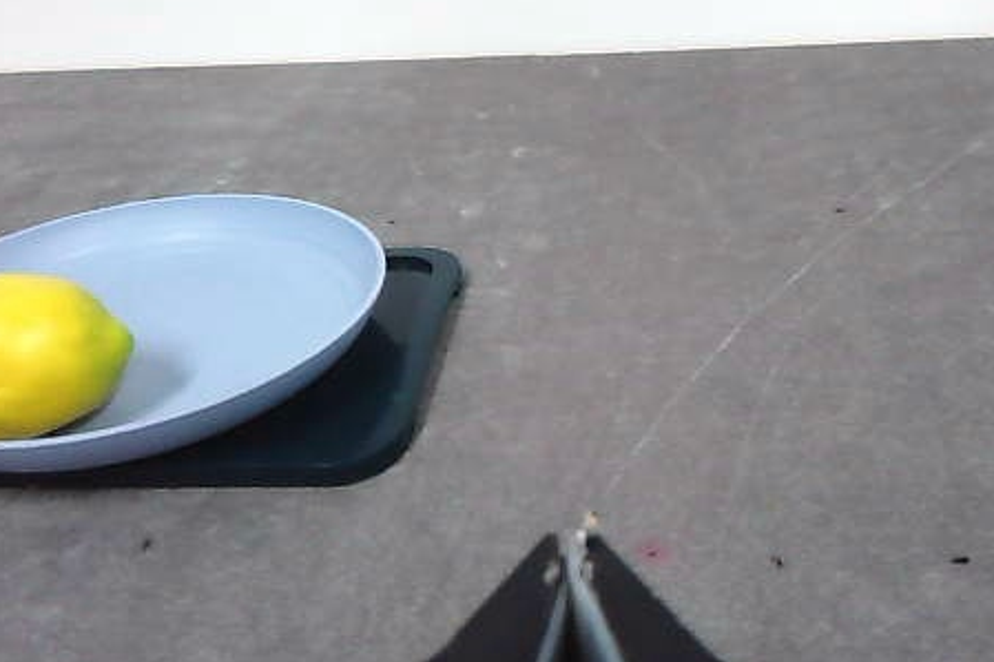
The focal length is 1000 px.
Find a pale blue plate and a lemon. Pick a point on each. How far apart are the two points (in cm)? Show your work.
Pale blue plate: pixel (246, 293), depth ≈ 43.0 cm
Lemon: pixel (1, 357), depth ≈ 32.1 cm
Offset across the image ≈ 5.2 cm
Depth offset = 43.0 - 32.1 = 10.9 cm
Straight-line distance = sqrt(offset across the image^2 + depth offset^2) = sqrt(5.2^2 + 10.9^2) = 12.1 cm
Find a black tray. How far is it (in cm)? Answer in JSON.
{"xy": [348, 423], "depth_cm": 35.4}
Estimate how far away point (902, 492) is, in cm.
31.8
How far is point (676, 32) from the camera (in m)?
0.742
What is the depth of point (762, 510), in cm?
31.5
